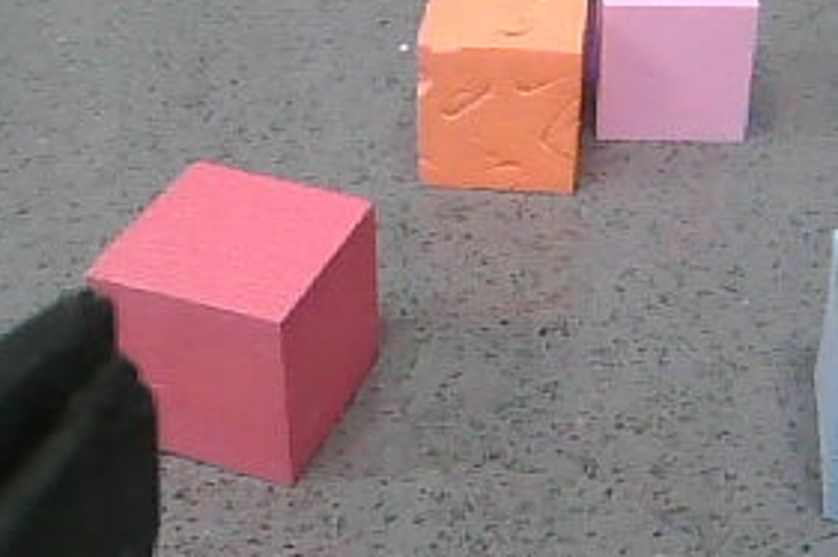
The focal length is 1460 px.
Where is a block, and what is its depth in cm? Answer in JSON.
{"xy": [243, 275], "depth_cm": 40.6}
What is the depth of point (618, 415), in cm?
45.1
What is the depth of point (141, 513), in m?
0.10
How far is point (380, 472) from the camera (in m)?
0.43
